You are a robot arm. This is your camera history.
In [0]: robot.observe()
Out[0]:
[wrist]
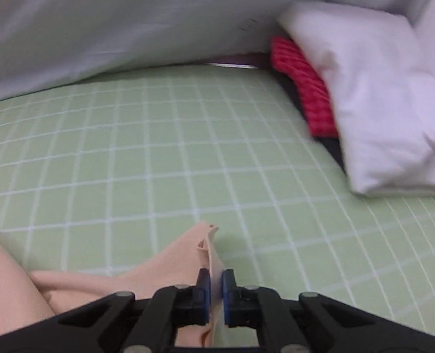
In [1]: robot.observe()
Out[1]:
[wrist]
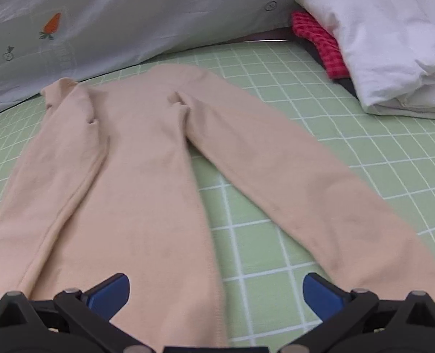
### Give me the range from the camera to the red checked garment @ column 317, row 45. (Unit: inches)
16.3 in

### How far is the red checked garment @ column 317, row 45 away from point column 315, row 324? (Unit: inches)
17.1 in

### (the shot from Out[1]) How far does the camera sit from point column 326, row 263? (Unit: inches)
7.3 in

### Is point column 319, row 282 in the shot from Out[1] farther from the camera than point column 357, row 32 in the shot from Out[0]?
no

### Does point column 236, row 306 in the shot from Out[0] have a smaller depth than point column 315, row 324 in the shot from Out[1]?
yes

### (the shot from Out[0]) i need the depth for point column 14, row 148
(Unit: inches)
12.1 in

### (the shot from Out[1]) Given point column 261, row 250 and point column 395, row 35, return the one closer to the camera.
point column 261, row 250

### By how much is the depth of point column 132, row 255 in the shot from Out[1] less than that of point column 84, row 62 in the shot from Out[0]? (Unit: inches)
5.9 in

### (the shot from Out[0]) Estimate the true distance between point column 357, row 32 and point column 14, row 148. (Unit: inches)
19.3 in

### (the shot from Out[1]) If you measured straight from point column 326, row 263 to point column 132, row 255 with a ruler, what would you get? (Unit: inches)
6.2 in

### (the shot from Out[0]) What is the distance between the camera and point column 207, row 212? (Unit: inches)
9.5 in

